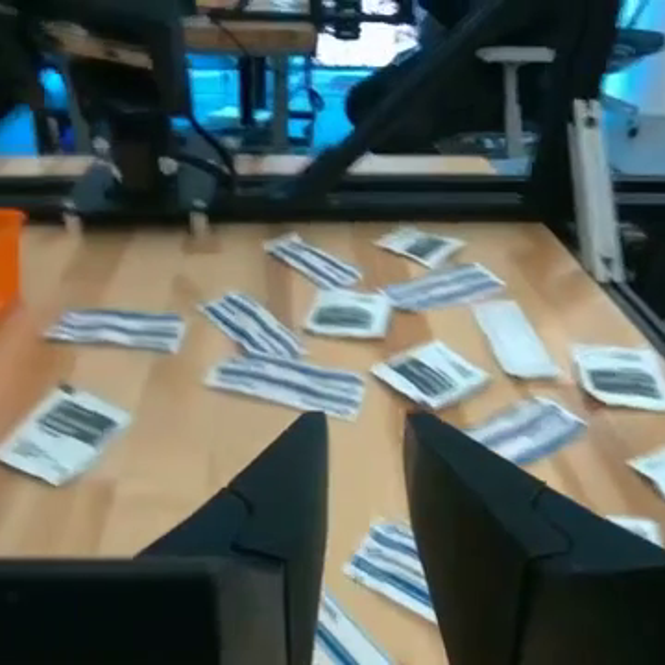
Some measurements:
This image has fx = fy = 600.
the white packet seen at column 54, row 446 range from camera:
30.4 centimetres.
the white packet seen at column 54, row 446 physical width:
5.4 centimetres.
